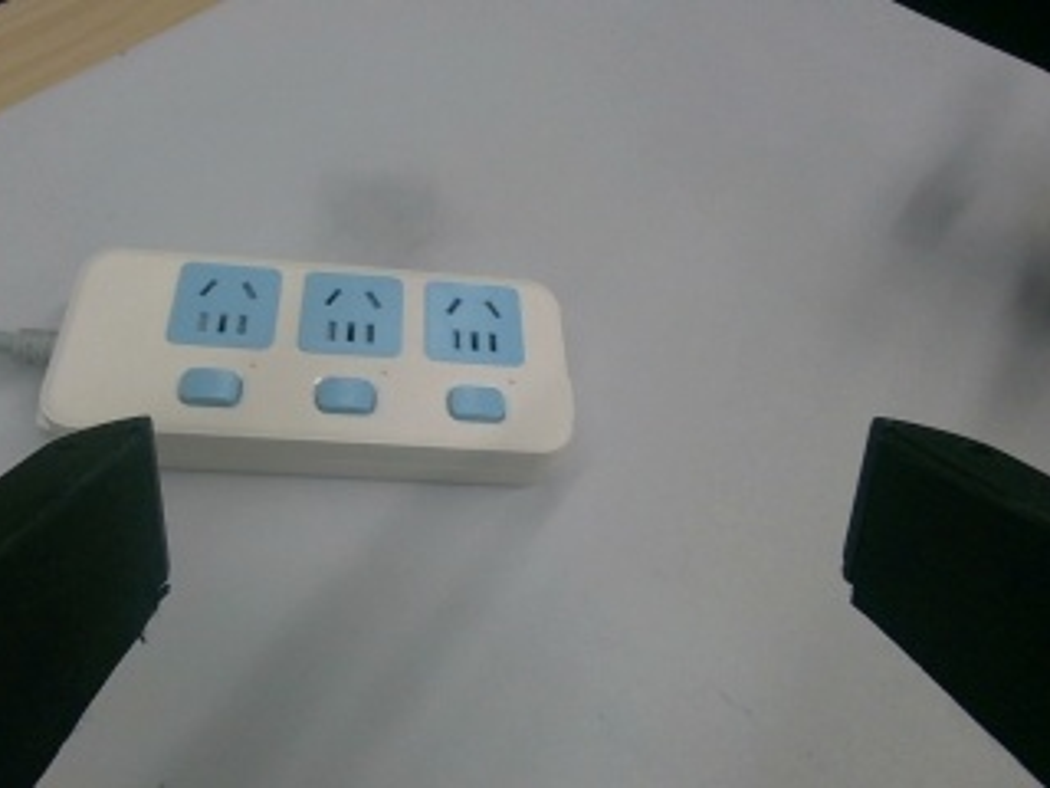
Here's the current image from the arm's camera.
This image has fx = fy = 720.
Seen from the camera, which direction should I sweep my arm to get from the power strip over to the button at pixel (477, 402): right or left?
right
Suppose a gust pushed the button at pixel (477, 402) leftward in the camera's view. Would that bring it nearer to the power strip side to side?
yes
